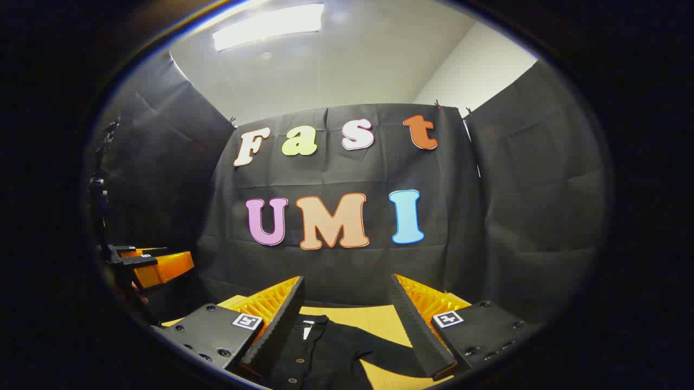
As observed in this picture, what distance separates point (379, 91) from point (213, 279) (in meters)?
2.775

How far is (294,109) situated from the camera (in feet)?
6.645

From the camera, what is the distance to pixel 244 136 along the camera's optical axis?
1.070 meters

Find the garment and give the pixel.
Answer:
[320,352]

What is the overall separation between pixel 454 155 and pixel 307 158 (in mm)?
858

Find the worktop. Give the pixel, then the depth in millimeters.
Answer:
(379, 320), 591 millimeters

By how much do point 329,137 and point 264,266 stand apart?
0.931 metres

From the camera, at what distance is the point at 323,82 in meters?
1.572

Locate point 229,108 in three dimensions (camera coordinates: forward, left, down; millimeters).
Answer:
(1691, 1591, -1631)

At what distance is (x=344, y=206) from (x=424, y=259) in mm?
511

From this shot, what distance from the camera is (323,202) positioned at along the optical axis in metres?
0.920

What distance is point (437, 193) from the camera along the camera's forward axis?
0.843m

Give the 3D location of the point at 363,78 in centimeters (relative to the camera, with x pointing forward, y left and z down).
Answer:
(153.4, -23.5, -178.3)

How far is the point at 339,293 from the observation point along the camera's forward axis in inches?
32.71

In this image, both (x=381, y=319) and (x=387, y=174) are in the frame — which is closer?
(x=381, y=319)

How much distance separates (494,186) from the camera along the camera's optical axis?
2.449 feet

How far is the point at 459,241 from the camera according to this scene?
0.783 m

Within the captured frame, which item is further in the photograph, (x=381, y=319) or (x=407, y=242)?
(x=407, y=242)

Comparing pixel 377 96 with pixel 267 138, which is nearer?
pixel 267 138
